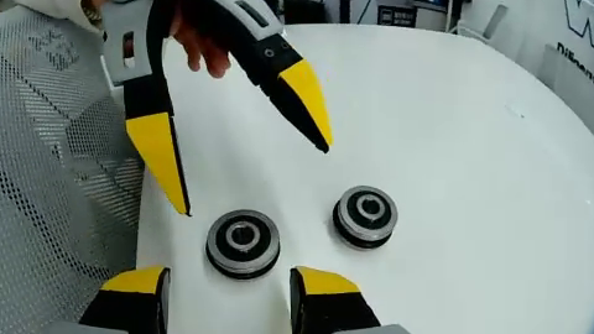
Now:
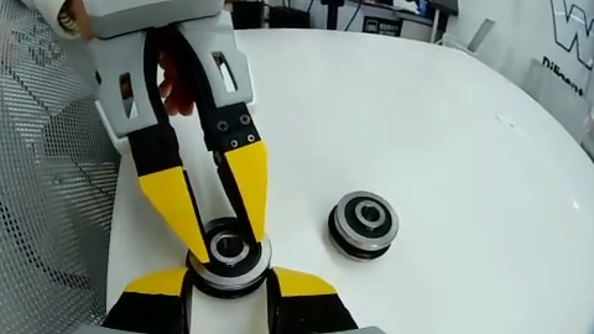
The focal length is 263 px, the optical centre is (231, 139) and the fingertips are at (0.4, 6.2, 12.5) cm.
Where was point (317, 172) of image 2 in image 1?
[324, 167]
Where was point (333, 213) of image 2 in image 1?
[337, 206]
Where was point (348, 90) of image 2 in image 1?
[357, 85]
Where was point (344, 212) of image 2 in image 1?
[347, 205]
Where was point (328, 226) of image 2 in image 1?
[332, 219]
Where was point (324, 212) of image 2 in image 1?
[329, 205]
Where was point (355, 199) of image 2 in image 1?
[357, 194]
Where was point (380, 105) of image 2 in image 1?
[388, 99]
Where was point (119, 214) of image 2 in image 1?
[145, 209]
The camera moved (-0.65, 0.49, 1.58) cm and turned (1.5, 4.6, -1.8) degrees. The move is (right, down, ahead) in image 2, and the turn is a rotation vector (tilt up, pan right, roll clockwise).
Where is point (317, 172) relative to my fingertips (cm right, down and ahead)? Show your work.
In image 1: (324, 167)
Lens distortion: too large to triangulate
Depth by eye ≈ 18.6 cm
Right of the camera ≈ 6.4 cm
Down from the camera ≈ 2.4 cm
Offset = (right, down, depth) - fingertips = (6.4, 2.4, 18.6) - (0.4, 6.2, 12.5) = (6.0, -3.8, 6.1) cm
Between the fingers? no
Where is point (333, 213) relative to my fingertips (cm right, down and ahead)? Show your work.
In image 1: (337, 206)
Lens distortion: small
Corrected for the turn = (337, 206) rotated by (-1.5, -4.6, 1.8) degrees = (312, 214)
Parallax in x = 312 - 333 = -21 px
Pixels from centre = 312 - 231 = 81 px
Depth = (focal length * move right - pixels from centre * move ahead) / parallax = (263 * (-0.65) - 81 * 1.58) / (-21) = (-170.95 - 127.98) / (-21) = -298.93 / (-21) = 14.2 cm
Right of the camera ≈ 6.0 cm
Down from the camera ≈ 4.3 cm
Offset = (right, down, depth) - fingertips = (6.0, 4.3, 14.2) - (0.4, 6.2, 12.5) = (5.6, -1.9, 1.7) cm
Between the fingers? no
